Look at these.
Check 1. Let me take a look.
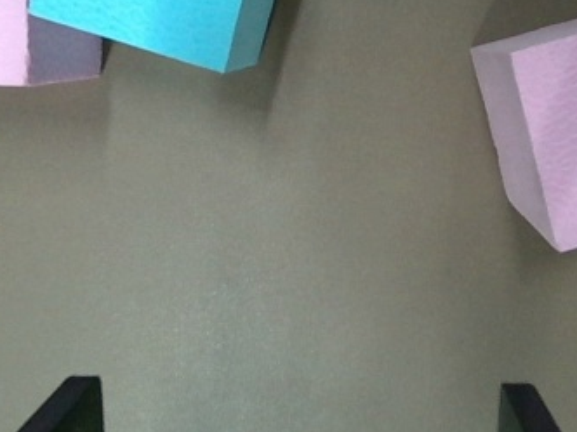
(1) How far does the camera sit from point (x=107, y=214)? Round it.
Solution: About 11 in.
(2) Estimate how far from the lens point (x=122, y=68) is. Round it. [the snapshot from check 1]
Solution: About 10 in.
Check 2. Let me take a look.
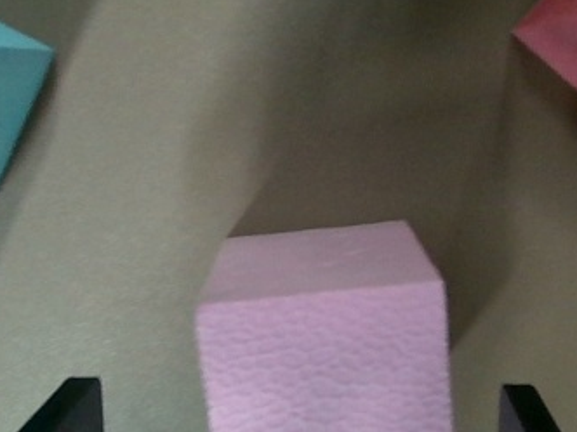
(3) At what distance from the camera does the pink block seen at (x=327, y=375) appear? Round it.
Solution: About 6 in.
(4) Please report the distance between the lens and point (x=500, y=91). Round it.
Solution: About 8 in.
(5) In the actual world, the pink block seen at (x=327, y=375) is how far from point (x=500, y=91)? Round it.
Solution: About 4 in.
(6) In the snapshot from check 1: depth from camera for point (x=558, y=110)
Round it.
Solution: About 7 in.
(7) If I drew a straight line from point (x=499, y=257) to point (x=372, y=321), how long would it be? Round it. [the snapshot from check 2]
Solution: About 3 in.
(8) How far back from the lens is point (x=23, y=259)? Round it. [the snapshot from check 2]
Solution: About 9 in.
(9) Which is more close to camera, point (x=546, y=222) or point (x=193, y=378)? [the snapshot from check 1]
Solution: Point (x=546, y=222).
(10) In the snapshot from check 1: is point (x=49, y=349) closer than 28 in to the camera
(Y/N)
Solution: Y.
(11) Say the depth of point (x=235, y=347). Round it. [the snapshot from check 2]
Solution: About 6 in.
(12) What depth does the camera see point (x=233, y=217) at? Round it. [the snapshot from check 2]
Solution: About 9 in.
